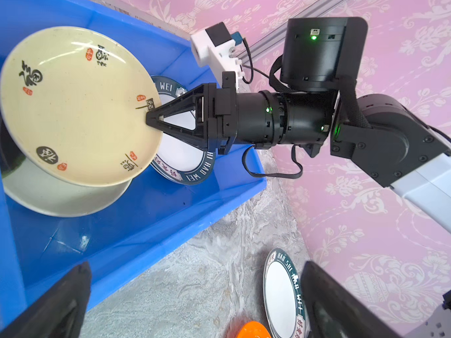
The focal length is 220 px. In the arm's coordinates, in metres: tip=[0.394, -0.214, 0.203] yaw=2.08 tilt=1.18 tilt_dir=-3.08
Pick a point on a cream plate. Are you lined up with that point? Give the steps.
Cream plate: pixel (77, 90)
Going straight down, the gripper lands at: (46, 281)
Error right in the image ~ -0.034 m (measured in the arm's xy plane; from this camera angle, the point appears right of the landing spot)
Error up in the image ~ 0.158 m
Image right, in the arm's axes = (cos(yaw), sin(yaw)) = (cos(2.08), sin(2.08)) = (-0.487, 0.873)
Image up, in the arm's axes = (-sin(yaw), cos(yaw)) = (-0.873, -0.487)
Move = error right * image right + error up * image up = -0.034 * (-0.487, 0.873) + 0.158 * (-0.873, -0.487) = (-0.121, -0.107) m
Target = tip + move = (0.394, -0.214) + (-0.121, -0.107) = (0.273, -0.321) m
Distance to move = sqrt((-0.121)**2 + (-0.107)**2) = 0.162 m
Lined up (within 0.02 m)? 0.162 >= 0.02, so no
